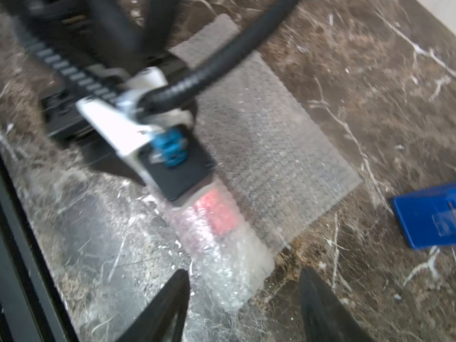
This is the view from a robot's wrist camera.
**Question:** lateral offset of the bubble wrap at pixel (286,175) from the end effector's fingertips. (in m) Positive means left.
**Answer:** -0.054

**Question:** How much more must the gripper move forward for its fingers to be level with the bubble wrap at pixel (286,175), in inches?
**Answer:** 6.4

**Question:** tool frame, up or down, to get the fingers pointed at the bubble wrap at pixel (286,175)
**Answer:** down

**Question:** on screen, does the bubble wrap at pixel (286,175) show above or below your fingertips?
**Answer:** above

